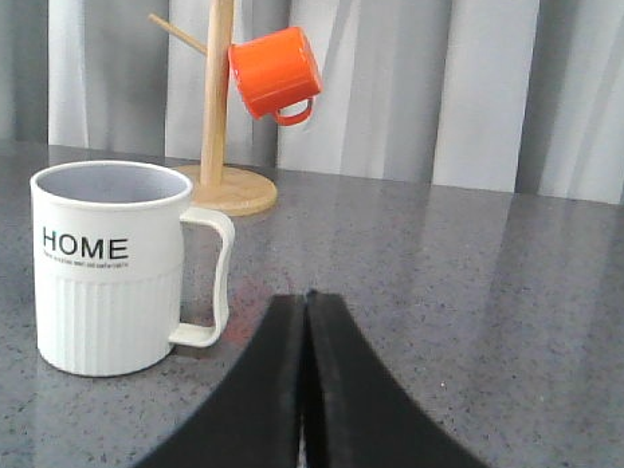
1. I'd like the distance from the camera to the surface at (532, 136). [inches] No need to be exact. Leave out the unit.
30
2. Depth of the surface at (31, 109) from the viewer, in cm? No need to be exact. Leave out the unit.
79
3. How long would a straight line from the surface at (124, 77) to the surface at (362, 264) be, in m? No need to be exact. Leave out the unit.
0.41
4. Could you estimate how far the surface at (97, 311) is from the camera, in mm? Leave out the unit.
337
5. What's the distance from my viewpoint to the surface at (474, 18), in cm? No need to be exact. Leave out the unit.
70
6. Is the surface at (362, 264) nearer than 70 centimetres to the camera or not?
Yes.
